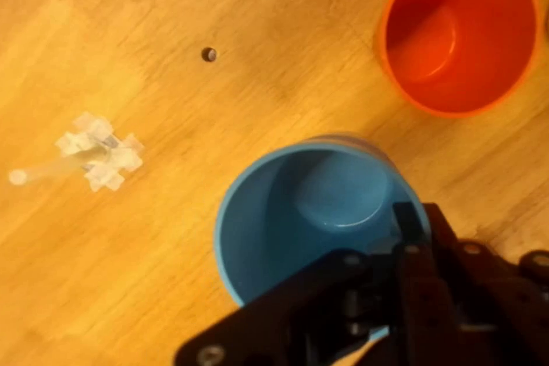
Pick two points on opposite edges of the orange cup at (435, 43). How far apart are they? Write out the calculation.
Physical size ≈ 7.8 cm
Endpoints: (375, 43), (536, 43)
Size in the image = 536 - 375 = 161 px
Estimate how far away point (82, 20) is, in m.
0.269
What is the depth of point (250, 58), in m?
0.283
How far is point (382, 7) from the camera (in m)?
0.279
